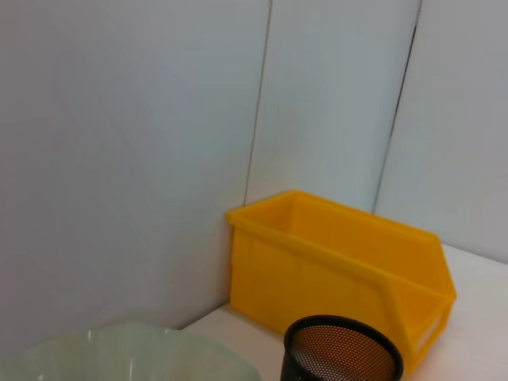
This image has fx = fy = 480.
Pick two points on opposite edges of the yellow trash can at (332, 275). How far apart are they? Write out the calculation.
Physical span ~ 24.7 cm
Edges: (231, 238), (449, 318)
Apparent span = sqrt((449 - 231)**2 + (318 - 238)**2) = 232 px
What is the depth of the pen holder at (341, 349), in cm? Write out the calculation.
Physical span ~ 8.3 cm
Edges: (284, 348), (396, 348)
Apparent span = 396 - 284 = 112 px
Depth = focal length * physical span / apparent span = 480 * 8.3 / 112 = 35.6 cm
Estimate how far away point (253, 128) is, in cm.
52.0
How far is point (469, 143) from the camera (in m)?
0.780
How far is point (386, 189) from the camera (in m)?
0.872
